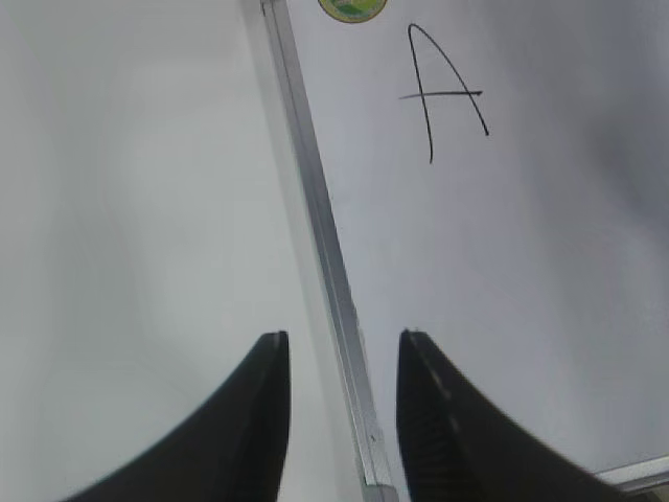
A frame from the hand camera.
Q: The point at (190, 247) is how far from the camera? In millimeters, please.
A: 379 millimeters.
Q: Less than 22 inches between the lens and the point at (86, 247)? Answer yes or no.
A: Yes.
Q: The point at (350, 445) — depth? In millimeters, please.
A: 370 millimeters.
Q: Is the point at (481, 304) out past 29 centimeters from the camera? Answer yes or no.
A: Yes.
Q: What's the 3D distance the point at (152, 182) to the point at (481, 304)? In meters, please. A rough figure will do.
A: 0.26 meters.
